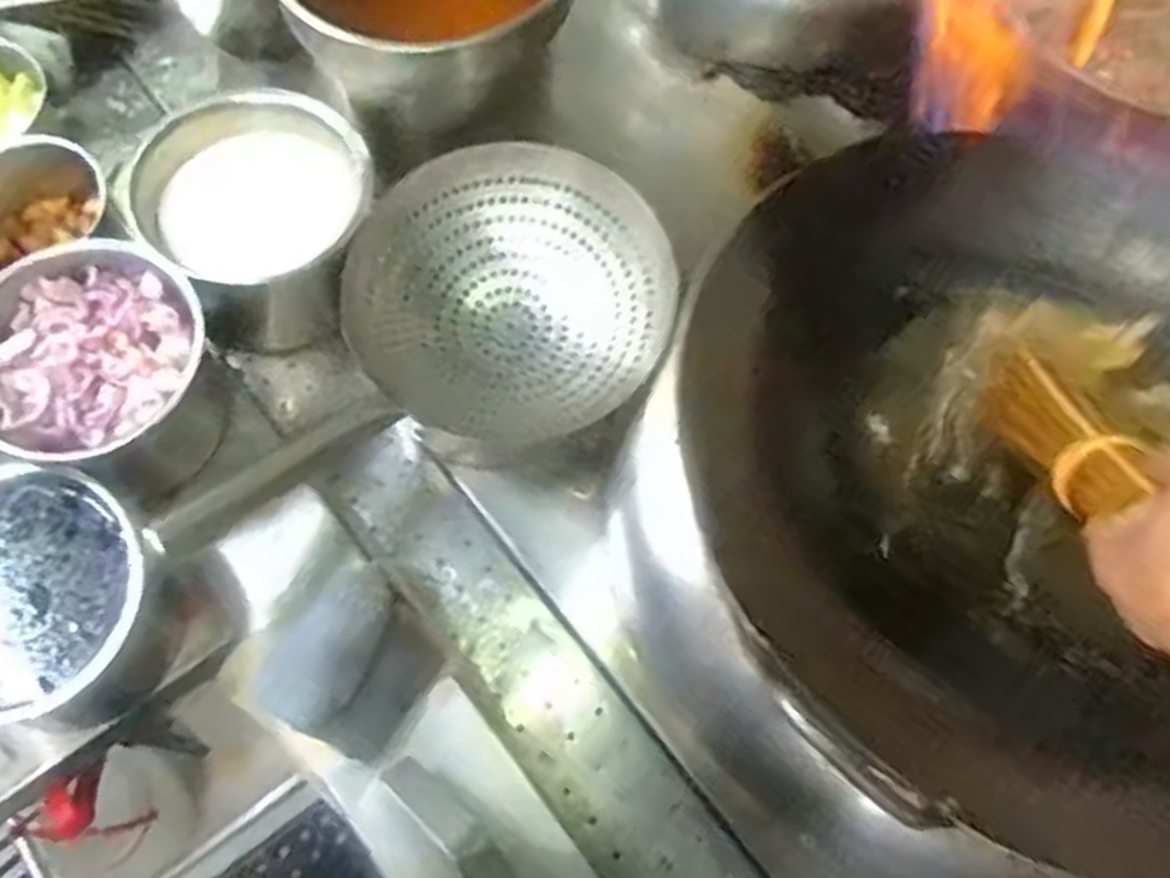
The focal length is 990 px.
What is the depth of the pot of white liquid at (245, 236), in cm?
79.2
